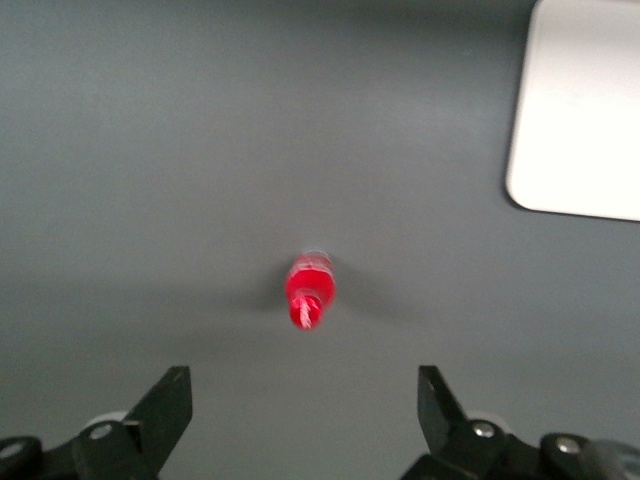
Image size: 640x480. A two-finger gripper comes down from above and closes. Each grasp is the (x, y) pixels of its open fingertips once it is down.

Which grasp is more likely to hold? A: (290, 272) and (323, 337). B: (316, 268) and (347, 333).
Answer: A

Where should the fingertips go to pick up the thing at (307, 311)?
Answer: [[280, 320], [335, 293]]

